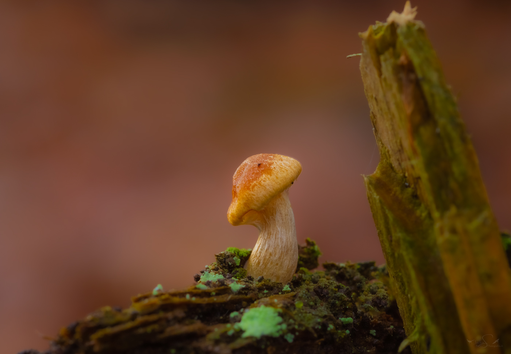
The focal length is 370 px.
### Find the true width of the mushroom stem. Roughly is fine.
Approx. 1cm.

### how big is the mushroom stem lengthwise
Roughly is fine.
Approx. 2cm.

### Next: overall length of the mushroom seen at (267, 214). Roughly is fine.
Approx. 3cm.

